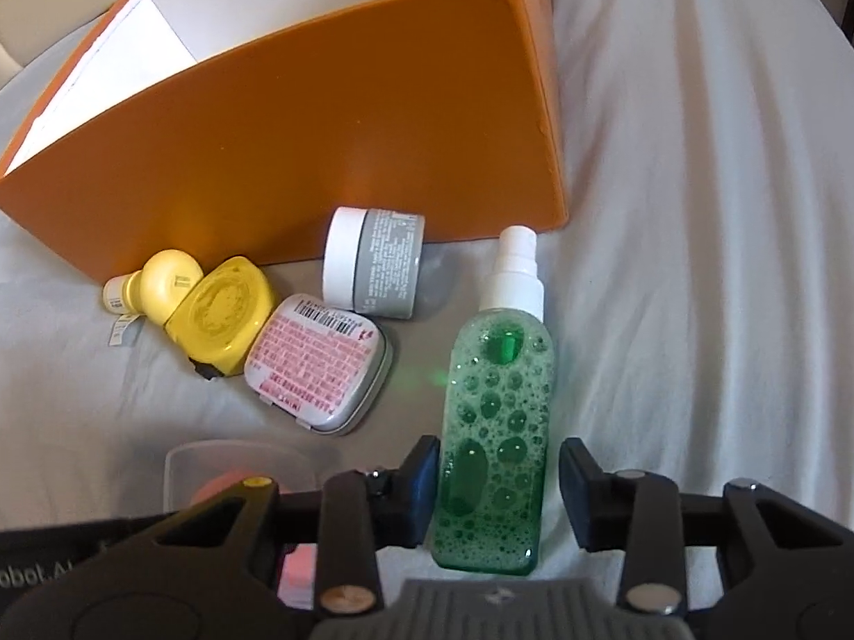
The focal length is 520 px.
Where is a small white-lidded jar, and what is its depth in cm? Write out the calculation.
Position in the image: (373, 247)
Endpoints: (364, 314), (378, 209)
Apparent size = sqrt((378 - 364)^2 + (314 - 209)^2) = 106 px
Real size: about 4.0 cm
Depth = focal length * real size / apparent size = 520 * 4.0 / 106 = 19.6 cm
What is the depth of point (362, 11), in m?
0.120
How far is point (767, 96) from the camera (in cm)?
23.3
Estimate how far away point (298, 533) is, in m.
0.086
